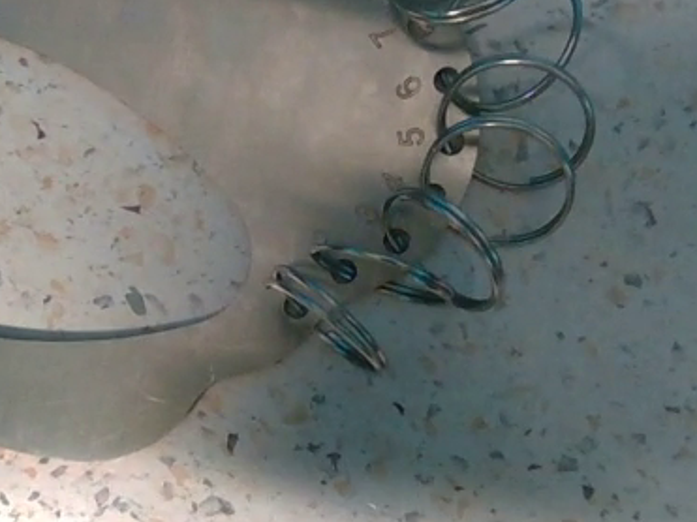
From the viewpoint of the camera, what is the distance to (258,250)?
0.12 metres

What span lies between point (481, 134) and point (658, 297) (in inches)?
1.51

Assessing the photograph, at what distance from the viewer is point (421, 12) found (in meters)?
0.12

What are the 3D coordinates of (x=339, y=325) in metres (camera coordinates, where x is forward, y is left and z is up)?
(0.124, 0.002, -0.011)

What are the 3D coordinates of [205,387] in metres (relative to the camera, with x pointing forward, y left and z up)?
(0.124, 0.025, -0.022)

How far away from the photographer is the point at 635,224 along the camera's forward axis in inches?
4.80

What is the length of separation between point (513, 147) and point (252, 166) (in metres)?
0.04

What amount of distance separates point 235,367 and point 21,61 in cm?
6.5

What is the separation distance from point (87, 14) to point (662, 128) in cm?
9.6

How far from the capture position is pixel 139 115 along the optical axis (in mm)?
124

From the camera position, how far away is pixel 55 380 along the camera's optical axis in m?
0.12

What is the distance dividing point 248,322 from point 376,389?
2.4 centimetres

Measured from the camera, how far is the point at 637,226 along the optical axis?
4.80 inches

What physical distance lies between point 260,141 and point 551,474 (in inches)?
2.88

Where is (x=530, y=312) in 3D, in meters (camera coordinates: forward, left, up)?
(0.123, -0.029, -0.009)

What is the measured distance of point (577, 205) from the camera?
12.2 cm

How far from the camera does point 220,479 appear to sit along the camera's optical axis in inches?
4.91

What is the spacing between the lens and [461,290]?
12.3 centimetres
